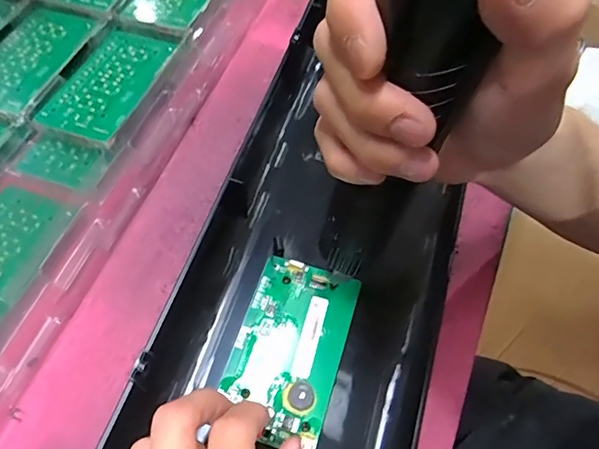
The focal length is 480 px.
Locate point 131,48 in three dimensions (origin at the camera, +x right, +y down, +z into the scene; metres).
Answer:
(-0.127, -0.131, 0.374)

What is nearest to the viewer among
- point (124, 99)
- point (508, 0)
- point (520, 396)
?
point (508, 0)

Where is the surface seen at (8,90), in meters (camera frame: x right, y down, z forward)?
(-0.206, -0.094, 0.347)

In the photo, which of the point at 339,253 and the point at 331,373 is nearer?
the point at 331,373

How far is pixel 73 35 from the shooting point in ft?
1.251

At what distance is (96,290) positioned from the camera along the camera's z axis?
29.0 centimetres

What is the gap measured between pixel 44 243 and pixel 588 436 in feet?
1.487

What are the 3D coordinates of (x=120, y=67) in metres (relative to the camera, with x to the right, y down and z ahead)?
(-0.131, -0.114, 0.363)

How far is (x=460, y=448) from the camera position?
42.1 cm

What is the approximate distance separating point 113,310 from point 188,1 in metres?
0.258

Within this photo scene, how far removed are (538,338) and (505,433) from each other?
0.272 meters

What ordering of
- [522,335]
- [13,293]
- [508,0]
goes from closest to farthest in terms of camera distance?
[508,0]
[13,293]
[522,335]

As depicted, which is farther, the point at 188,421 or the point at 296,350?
the point at 296,350

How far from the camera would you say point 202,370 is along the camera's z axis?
0.876ft

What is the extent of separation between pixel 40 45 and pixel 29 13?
0.042 metres

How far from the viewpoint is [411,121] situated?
0.160 metres

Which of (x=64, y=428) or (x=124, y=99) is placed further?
(x=124, y=99)

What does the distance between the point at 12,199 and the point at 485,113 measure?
0.956 ft

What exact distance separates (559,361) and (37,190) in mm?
655

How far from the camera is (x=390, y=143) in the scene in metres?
0.171

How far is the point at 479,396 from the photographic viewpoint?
462mm

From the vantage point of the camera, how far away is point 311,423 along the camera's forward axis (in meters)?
0.250

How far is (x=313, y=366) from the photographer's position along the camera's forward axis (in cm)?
26.7
